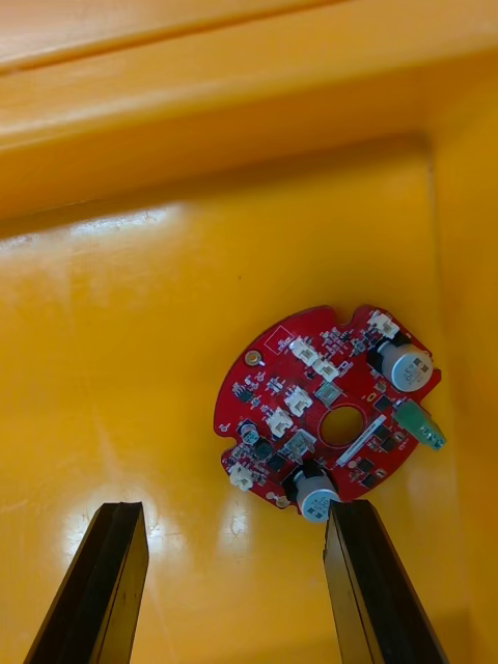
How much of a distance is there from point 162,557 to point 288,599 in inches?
2.54

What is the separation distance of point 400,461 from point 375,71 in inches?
5.93

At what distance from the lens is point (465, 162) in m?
0.134

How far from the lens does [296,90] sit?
3.49 inches

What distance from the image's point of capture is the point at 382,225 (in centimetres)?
15.7

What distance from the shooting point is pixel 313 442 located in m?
0.166

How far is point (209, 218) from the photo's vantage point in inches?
6.07

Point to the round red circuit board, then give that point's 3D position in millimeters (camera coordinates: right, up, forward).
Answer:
(327, 415), at (35, -37, 163)

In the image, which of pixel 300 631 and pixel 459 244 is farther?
pixel 300 631

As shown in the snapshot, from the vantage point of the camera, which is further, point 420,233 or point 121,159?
point 420,233

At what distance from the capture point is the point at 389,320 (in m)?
0.147

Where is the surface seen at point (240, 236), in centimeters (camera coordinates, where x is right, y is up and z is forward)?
(0.0, 3.3, 15.6)

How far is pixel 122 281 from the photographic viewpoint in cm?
15.8

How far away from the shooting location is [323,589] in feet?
0.633

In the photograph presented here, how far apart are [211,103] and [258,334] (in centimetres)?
9.4

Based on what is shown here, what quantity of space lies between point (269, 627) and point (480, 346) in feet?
0.544

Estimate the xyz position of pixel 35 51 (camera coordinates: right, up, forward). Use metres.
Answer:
(-0.042, 0.056, 0.084)

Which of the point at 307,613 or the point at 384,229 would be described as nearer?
the point at 384,229
